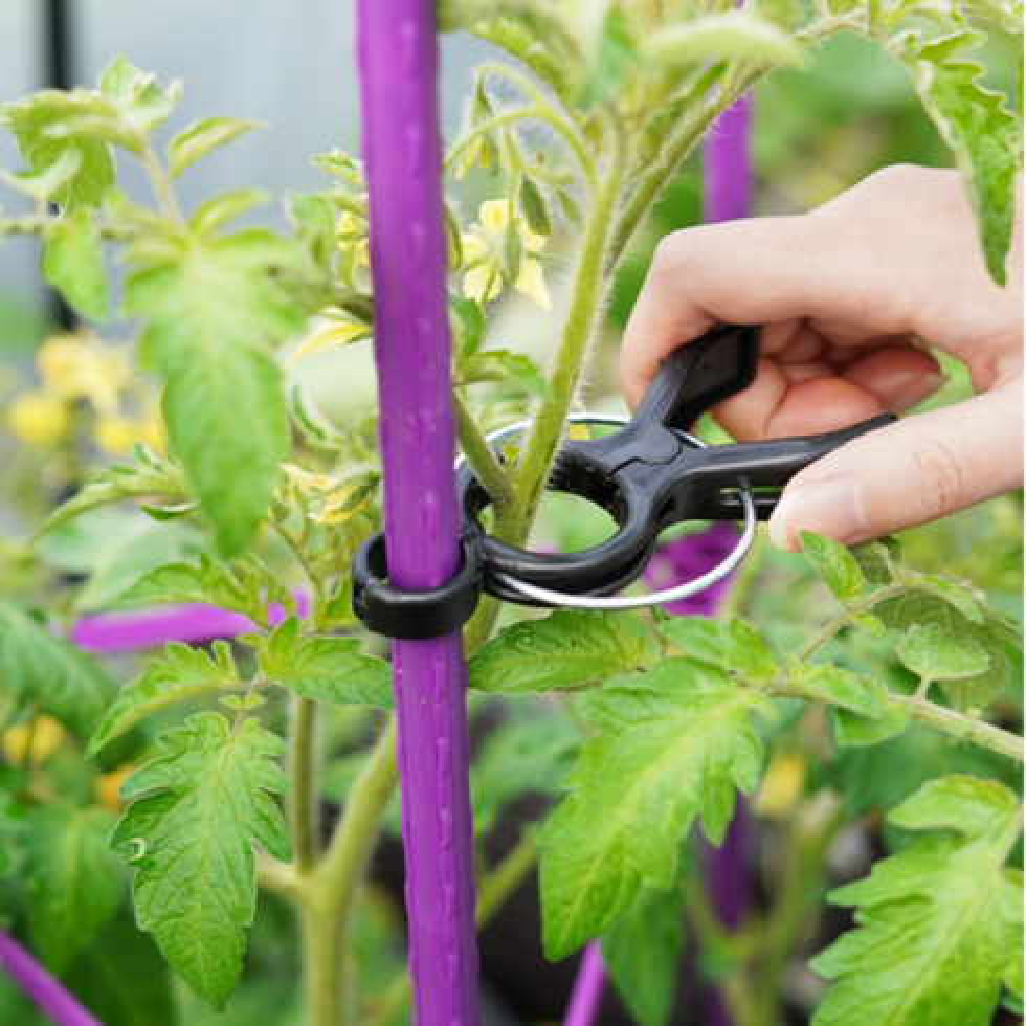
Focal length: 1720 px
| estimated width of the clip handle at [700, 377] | 12 mm. |
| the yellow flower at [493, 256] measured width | 19 mm. |
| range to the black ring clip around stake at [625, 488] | 276 mm. |
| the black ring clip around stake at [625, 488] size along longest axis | 93 mm. |
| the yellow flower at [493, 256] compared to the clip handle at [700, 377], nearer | The yellow flower. |
